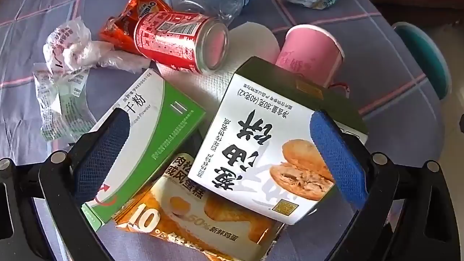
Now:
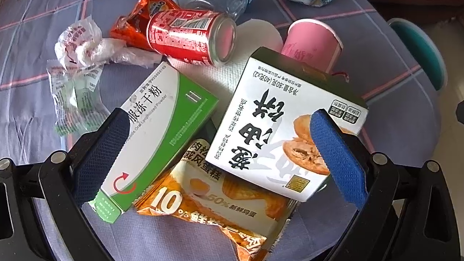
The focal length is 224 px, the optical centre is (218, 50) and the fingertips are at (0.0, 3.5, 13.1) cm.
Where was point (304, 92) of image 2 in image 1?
[295, 115]
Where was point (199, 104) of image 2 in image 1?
[184, 115]
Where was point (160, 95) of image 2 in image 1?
[144, 105]
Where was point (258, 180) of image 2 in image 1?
[243, 202]
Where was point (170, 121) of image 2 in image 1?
[153, 133]
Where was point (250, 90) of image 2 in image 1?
[235, 110]
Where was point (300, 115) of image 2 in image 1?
[290, 139]
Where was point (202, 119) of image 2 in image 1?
[187, 132]
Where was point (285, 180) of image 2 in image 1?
[271, 203]
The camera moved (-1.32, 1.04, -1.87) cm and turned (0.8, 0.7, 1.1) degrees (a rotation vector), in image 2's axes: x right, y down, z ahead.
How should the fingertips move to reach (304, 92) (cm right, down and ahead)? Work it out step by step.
Match in image 1: (295, 115)
Lens distortion: small
Corrected for the turn = (295, 115) rotated by (-0.8, -0.7, -1.1) degrees = (294, 117)
Disparity in y = 117 - 92 = 25 px
Pixels from centre = 117 - 50 = 67 px
Depth = (focal length · move down - pixels from centre · move ahead) / disparity = (224 · 1.04 - 67 · (-1.87)) / 25 = (232.96 - (-125.29)) / 25 = 358.25 / 25 = 14.3 cm
Right of the camera ≈ 5.9 cm
Down from the camera ≈ 2.9 cm
Offset = (right, down, depth) - fingertips = (5.9, 2.9, 14.3) - (0.0, 3.5, 13.1) = (5.9, -0.6, 1.2) cm
Between the fingers? no
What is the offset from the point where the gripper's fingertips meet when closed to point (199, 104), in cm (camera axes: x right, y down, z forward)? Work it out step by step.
Match in image 1: (184, 115)
Lens distortion: small
Corrected for the turn = (184, 115) rotated by (-0.8, -0.7, -1.1) degrees = (182, 119)
Disparity in x = 182 - 199 = -17 px
Pixels from centre = 182 - 218 = -36 px
Depth = (focal length · move right - pixels from centre · move ahead) / disparity = (224 · (-1.32) - (-36) · (-1.87)) / (-17) = (-295.68 - 67.32) / (-17) = -363 / (-17) = 21.4 cm
Right of the camera ≈ -1.9 cm
Down from the camera ≈ 5.3 cm
Offset = (right, down, depth) - fingertips = (-1.9, 5.3, 21.4) - (0.0, 3.5, 13.1) = (-1.9, 1.8, 8.3) cm
Between the fingers? no
